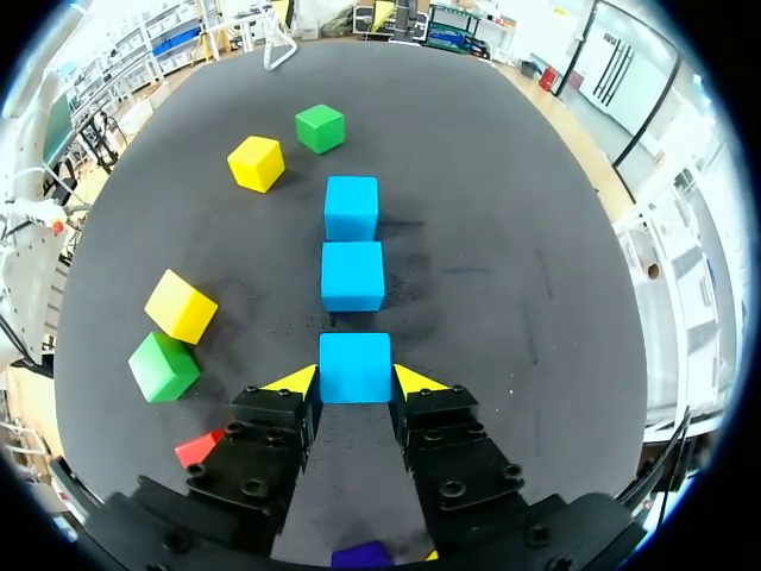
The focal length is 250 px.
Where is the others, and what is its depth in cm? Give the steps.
Location: (351, 208)
Endpoints: (324, 209), (378, 209)
Size in the image = 378 − 324 = 54 px
Actual size ≈ 3.0 cm
Distance = focal length × actual size / size in the image = 250 × 3.0 / 54 = 13.9 cm
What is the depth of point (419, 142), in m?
0.20
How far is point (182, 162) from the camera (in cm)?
19.1
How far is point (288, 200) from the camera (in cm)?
17.1
